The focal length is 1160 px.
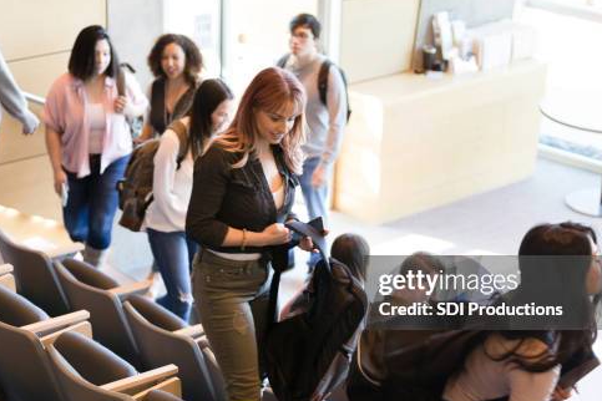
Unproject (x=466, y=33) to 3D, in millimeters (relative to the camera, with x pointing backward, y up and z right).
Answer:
(-8037, 1155, 1142)

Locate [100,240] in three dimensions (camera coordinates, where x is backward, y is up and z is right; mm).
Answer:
(-5596, -195, -965)

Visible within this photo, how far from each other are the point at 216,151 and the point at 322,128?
2.88 meters

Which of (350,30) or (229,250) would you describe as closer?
(229,250)

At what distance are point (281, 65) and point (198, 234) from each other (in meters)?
2.96

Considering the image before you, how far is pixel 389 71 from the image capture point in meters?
7.86

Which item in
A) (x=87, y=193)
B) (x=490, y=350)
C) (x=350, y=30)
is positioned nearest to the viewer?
(x=490, y=350)

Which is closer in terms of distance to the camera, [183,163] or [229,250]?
[229,250]

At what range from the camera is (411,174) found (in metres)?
7.80

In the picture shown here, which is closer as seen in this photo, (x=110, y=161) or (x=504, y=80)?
(x=110, y=161)

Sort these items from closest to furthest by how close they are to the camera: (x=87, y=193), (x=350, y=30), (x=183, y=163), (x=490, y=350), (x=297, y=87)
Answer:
(x=490, y=350)
(x=297, y=87)
(x=183, y=163)
(x=87, y=193)
(x=350, y=30)

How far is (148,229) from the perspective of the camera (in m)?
5.03

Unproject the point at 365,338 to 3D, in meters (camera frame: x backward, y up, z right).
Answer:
(-3.07, -0.36, 0.17)

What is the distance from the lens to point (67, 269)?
4.67m

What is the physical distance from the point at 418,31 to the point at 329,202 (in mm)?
1305

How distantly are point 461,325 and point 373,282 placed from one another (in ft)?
2.41

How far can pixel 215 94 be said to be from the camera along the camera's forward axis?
4.29 meters

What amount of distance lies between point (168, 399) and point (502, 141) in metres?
5.14

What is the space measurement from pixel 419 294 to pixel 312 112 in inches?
133

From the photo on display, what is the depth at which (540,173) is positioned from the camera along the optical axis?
8.63 metres

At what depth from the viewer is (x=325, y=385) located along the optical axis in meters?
3.46

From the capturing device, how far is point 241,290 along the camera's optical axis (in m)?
3.63

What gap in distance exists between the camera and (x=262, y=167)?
354 cm
